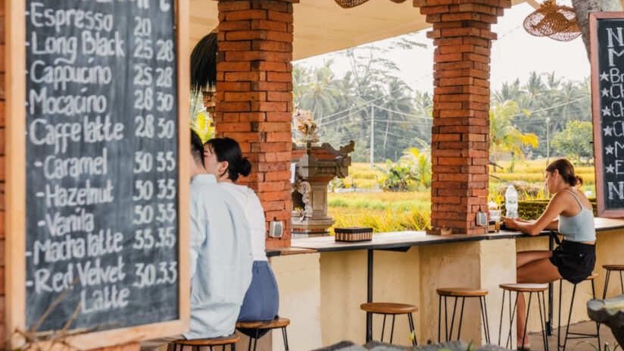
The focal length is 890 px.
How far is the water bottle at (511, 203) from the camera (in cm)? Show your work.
Edge pixels: (511, 183), (512, 218)
Real span ~ 30.7 cm
Span in the image = sqrt((512 - 511)**2 + (218 - 183)**2) = 35 px
Depth = focal length * real span / span in the image = 890 * 30.7 / 35 = 780.7 cm
